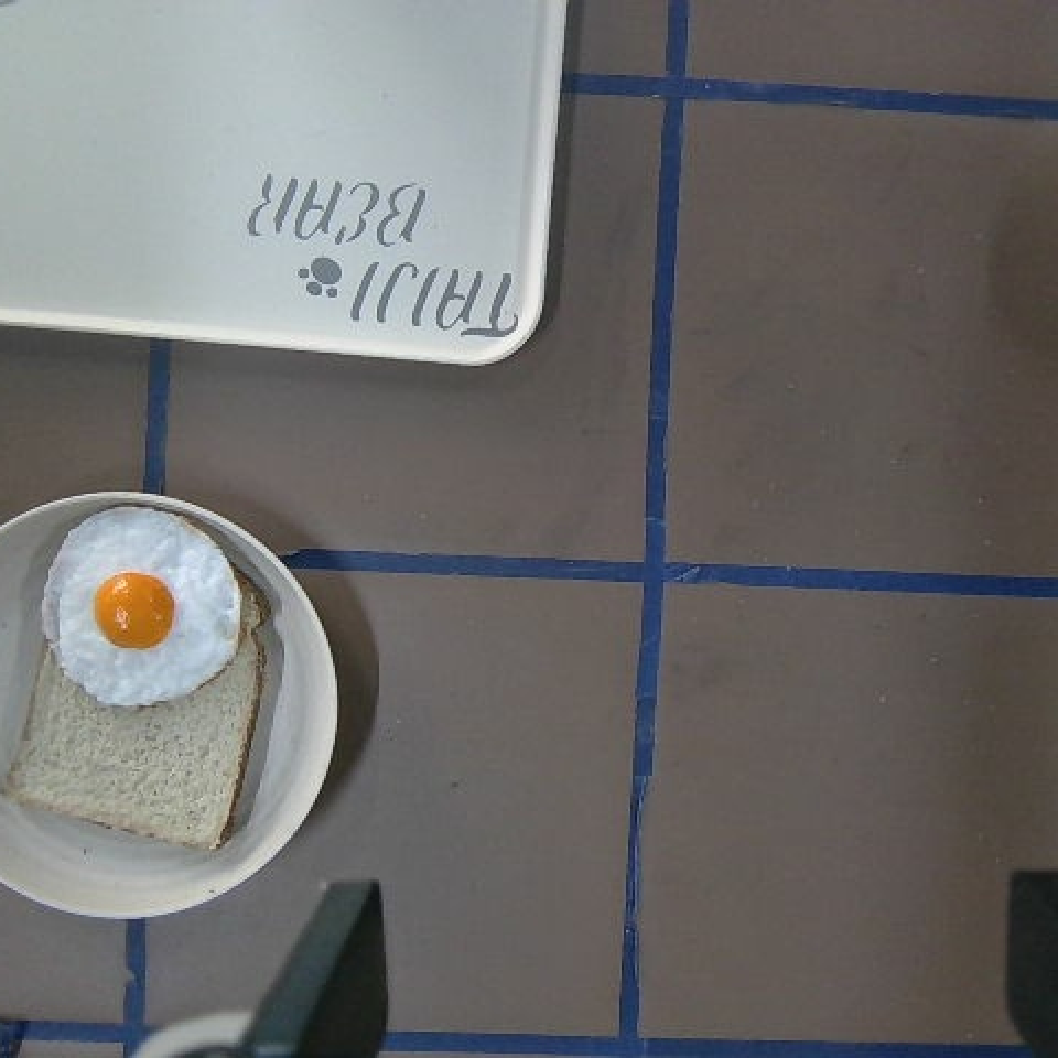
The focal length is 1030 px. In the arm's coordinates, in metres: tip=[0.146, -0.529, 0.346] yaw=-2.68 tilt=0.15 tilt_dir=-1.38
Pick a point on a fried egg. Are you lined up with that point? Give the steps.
Fried egg: at (139, 607)
Where the gripper would land: (611, 672)
Error right in the image ≈ -0.215 m
Error up in the image ≈ 0.039 m
Image right, in the arm's axes = (cos(yaw), sin(yaw)) = (cos(-2.68), sin(-2.68)) = (-0.895, -0.445)
Image up, in the arm's axes = (-sin(yaw), cos(yaw)) = (0.445, -0.895)
Move = error right * image right + error up * image up = -0.215 * (-0.895, -0.445) + 0.039 * (0.445, -0.895) = (0.210, 0.061) m
Goal = tip + move = (0.146, -0.529) + (0.210, 0.061) = (0.356, -0.468) m
Length of the move = sqrt(0.210^2 + 0.061^2) = 0.219 m
Lined up (within 0.02 m)? 0.219 >= 0.02, so no
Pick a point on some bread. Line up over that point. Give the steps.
Bread: at (146, 770)
Where the gripper would land: (611, 672)
Error right in the image ≈ -0.221 m
Error up in the image ≈ -0.038 m
Image right, in the arm's axes = (cos(yaw), sin(yaw)) = (cos(-2.68), sin(-2.68)) = (-0.895, -0.445)
Image up, in the arm's axes = (-sin(yaw), cos(yaw)) = (0.445, -0.895)
Move = error right * image right + error up * image up = -0.221 * (-0.895, -0.445) + (-0.038) * (0.445, -0.895) = (0.181, 0.132) m
Goal = tip + move = (0.146, -0.529) + (0.181, 0.132) = (0.327, -0.397) m
Length of the move = sqrt(0.181^2 + 0.132^2) = 0.224 m
Lined up before the move (within 0.02 m)? 0.224 >= 0.02, so no
